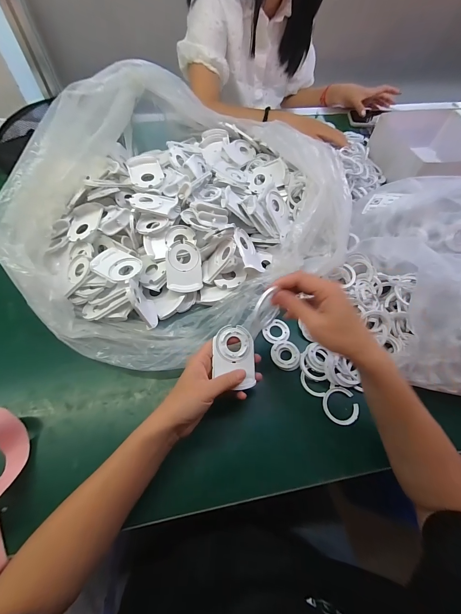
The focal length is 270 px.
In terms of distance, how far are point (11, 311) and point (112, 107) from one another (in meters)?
0.398

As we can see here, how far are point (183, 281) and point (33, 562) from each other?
1.164ft

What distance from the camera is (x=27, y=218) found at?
41.3 cm

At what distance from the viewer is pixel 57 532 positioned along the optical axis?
25.5cm

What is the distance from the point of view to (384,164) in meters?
0.692

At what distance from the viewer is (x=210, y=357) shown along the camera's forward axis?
13.73 inches

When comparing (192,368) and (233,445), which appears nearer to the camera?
(192,368)

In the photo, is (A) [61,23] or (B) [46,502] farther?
(A) [61,23]

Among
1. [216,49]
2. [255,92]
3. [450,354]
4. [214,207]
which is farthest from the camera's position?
[255,92]

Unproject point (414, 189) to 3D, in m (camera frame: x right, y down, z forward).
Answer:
(0.317, -0.203, 0.459)

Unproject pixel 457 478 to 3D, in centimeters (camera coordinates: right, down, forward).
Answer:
(24.6, 18.6, 28.8)

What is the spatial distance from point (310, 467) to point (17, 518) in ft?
1.176

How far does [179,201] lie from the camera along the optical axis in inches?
18.53

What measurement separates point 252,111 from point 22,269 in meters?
0.734

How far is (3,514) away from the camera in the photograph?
0.995 feet

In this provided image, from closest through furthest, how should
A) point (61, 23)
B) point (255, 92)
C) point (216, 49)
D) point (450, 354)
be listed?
point (450, 354)
point (216, 49)
point (255, 92)
point (61, 23)

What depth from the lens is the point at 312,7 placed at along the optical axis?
2.278ft

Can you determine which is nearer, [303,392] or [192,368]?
[192,368]

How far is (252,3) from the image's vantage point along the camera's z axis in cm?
66.3

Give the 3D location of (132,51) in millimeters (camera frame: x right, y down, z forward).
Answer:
(-461, -1201, 1251)

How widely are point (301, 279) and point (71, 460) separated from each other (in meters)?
0.362

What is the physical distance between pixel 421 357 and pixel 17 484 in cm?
55.3

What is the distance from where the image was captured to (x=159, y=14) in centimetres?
118.0
